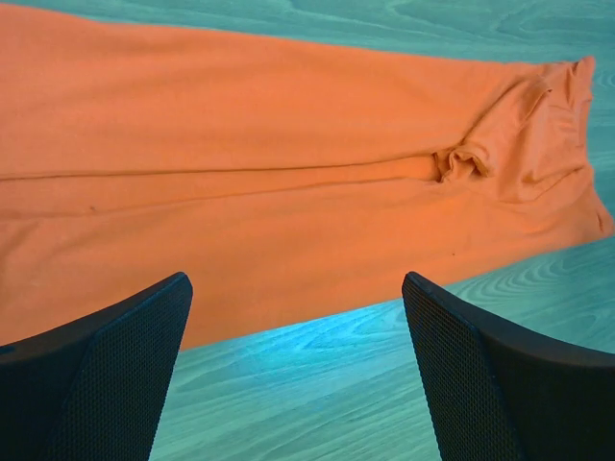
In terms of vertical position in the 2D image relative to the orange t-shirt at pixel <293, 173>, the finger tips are further down.
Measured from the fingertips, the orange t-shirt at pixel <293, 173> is 6 in away.
